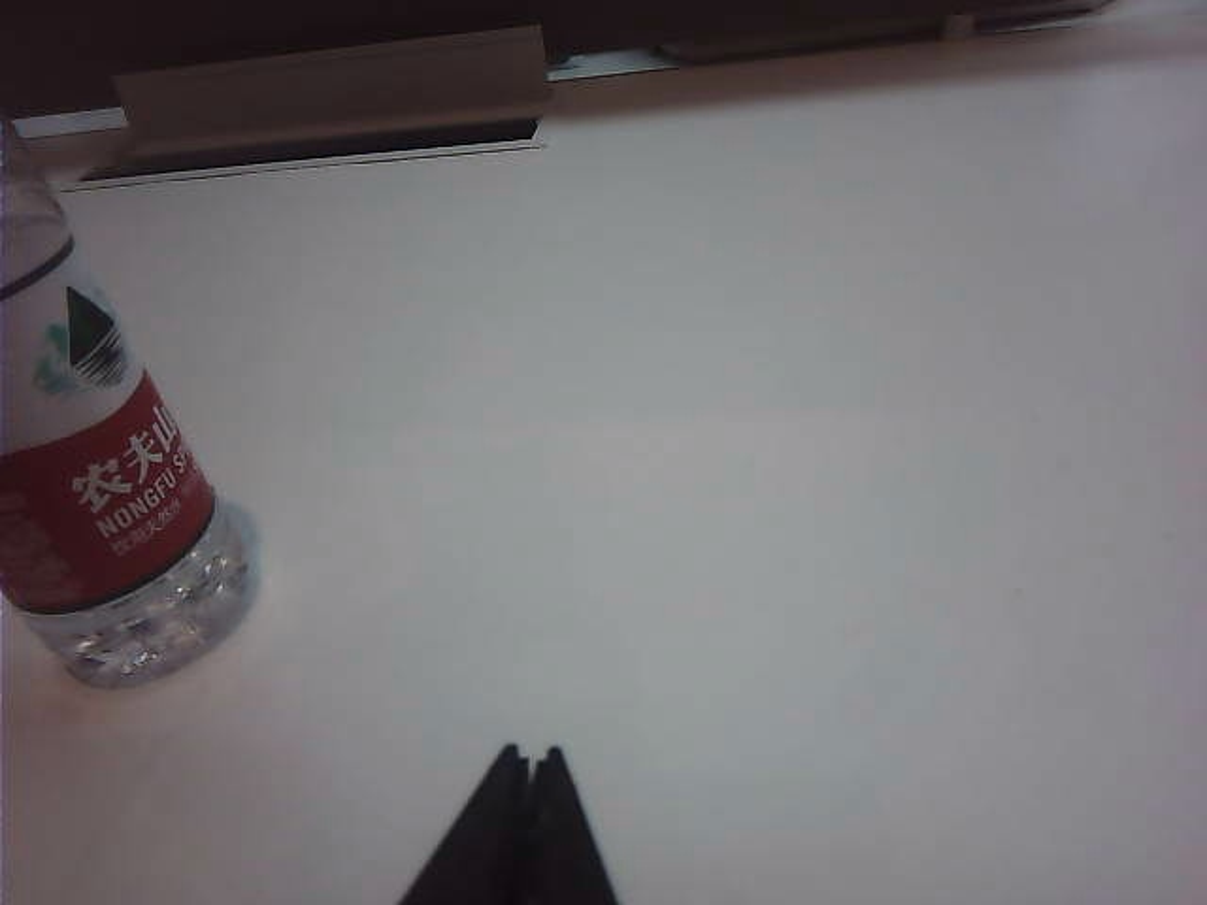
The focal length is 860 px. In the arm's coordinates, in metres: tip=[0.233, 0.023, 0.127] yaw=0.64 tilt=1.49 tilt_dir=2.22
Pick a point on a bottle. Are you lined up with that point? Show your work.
Bottle: at (104, 472)
Going straight down, the gripper lands: below the picture
Offset right in the picture ≈ -0.135 m
Offset up in the picture ≈ 0.125 m
Picture right, in the arm's axes = (cos(yaw), sin(yaw)) = (cos(0.64), sin(0.64)) = (0.802, 0.597)
Picture up, in the arm's axes = (-sin(yaw), cos(yaw)) = (-0.597, 0.802)
Move = offset right · picture right + offset up · picture up = -0.135 · (0.802, 0.597) + 0.125 · (-0.597, 0.802) = (-0.183, 0.020) m
Goal = tip + move = (0.233, 0.023) + (-0.183, 0.020) = (0.050, 0.043) m
Length of the move = √((-0.183)² + 0.020²) = 0.184 m
Lined up (within 0.02 m)? 0.184 ≥ 0.02, so no
